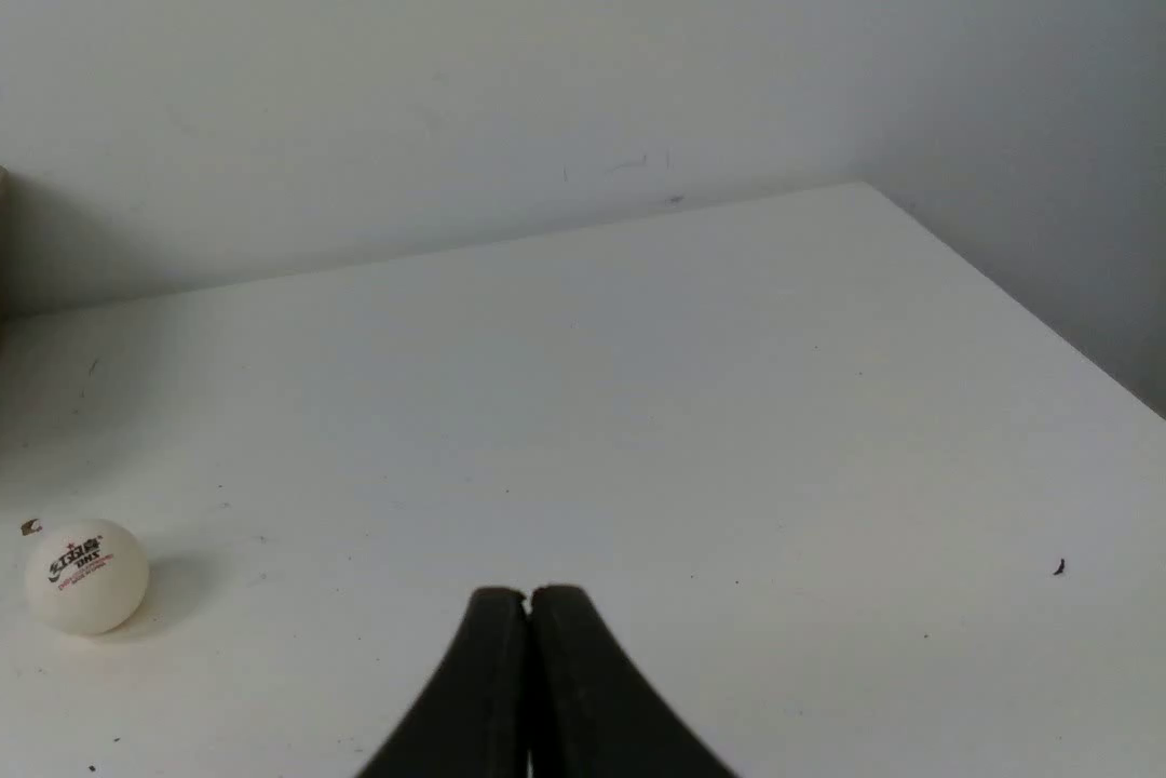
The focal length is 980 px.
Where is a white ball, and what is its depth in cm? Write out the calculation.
Location: (89, 563)
Endpoints: (86, 521), (86, 634)
Apparent size = 634 - 521 = 113 px
Real size ≈ 3.8 cm
Distance = focal length · real size / apparent size = 980 · 3.8 / 113 = 33.0 cm
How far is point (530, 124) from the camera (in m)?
0.539
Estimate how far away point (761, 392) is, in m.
0.423
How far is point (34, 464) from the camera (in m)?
0.438
